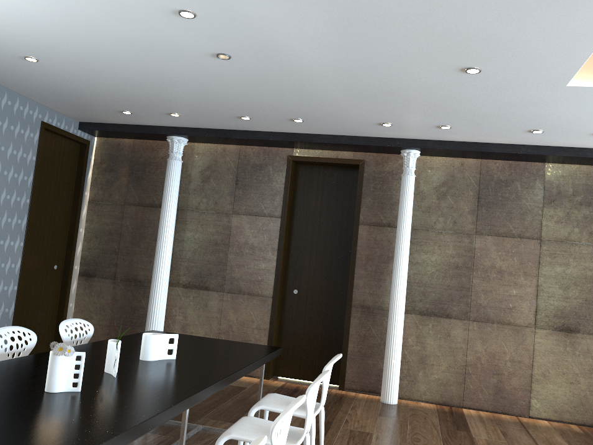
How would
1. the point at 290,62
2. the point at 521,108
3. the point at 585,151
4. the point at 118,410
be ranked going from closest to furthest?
1. the point at 118,410
2. the point at 290,62
3. the point at 521,108
4. the point at 585,151

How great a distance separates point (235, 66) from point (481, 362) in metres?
4.28

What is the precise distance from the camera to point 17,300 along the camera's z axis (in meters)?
6.33

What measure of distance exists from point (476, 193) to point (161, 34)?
13.4 feet

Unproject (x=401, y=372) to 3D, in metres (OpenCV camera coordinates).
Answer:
(1.23, 1.76, 6.46)

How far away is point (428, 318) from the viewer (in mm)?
6448

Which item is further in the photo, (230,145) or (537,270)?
(230,145)

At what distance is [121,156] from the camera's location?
7.49 meters

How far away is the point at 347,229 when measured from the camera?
6.99m

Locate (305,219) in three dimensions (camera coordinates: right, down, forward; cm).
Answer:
(12, -4, 711)

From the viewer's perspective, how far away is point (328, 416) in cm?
539

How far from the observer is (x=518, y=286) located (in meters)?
6.27

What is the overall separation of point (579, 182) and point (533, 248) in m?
0.92

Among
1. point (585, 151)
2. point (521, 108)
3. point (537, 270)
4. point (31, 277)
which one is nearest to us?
point (521, 108)

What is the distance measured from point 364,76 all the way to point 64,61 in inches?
103

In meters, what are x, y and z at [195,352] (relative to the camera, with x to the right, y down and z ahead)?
(-0.73, 0.94, 3.99)

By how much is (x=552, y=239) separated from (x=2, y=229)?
6.13m

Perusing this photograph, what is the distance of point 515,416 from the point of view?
20.2ft

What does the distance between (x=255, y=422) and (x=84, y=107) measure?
4513 millimetres

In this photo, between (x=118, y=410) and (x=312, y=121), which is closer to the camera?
(x=118, y=410)

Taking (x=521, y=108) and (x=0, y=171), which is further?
(x=0, y=171)

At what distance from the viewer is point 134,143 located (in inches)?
294

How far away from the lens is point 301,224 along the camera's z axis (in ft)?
23.3
